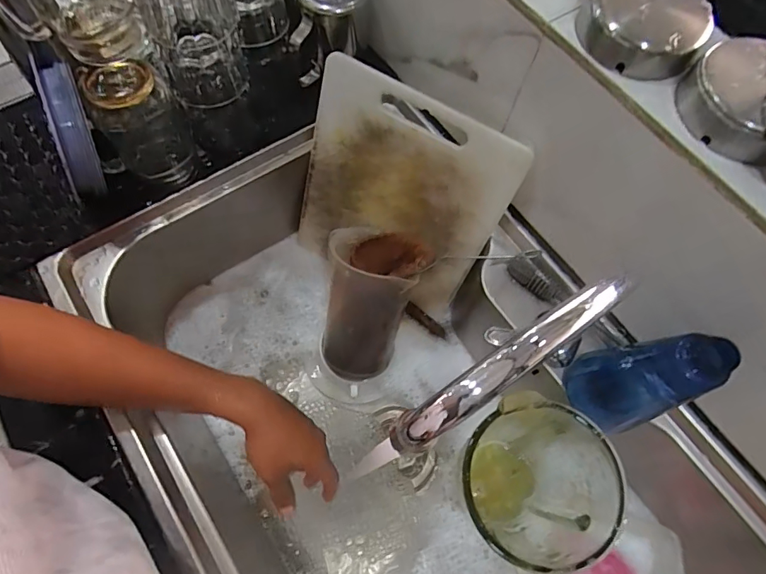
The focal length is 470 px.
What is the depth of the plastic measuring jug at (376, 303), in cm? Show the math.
Endpoints: (370, 228), (361, 380)
Actual size ≈ 20.2 cm
Size in pixels = √((370 − 361)² + (380 − 228)²) = 152 px
Distance = focal length × actual size / size in pixels = 470 × 20.2 / 152 = 62.5 cm
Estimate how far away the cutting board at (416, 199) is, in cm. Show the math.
Endpoints: (321, 81), (522, 182)
Actual size ≈ 28.5 cm
Size in pixels = √((522 − 321)² + (182 − 81)²) = 225 px
Distance = focal length × actual size / size in pixels = 470 × 28.5 / 225 = 59.5 cm
